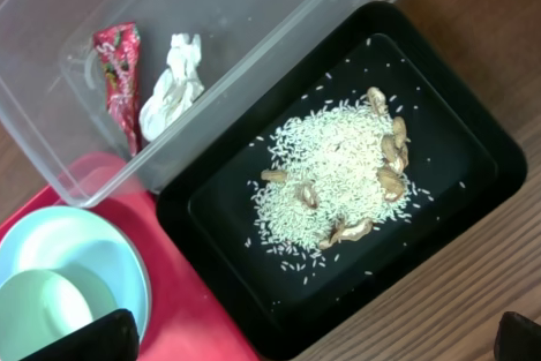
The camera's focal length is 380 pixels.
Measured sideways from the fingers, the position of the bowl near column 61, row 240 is 268 mm to the left.
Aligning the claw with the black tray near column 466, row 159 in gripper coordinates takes 126 mm to the right and 35 mm down.
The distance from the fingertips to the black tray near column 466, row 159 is 263 mm.
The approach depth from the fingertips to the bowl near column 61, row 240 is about 259 mm.
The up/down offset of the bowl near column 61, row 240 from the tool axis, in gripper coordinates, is 136 mm down.
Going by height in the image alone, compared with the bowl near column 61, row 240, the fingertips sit lower.
